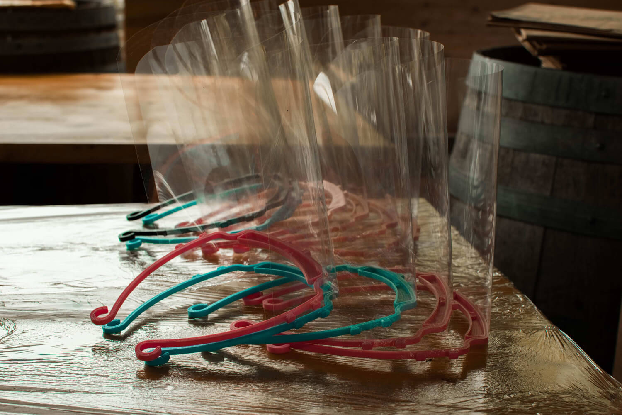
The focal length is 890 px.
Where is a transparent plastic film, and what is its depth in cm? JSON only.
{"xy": [249, 126], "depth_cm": 72.4}
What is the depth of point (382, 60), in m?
0.66
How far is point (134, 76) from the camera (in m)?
0.77
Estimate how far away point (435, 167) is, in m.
0.73
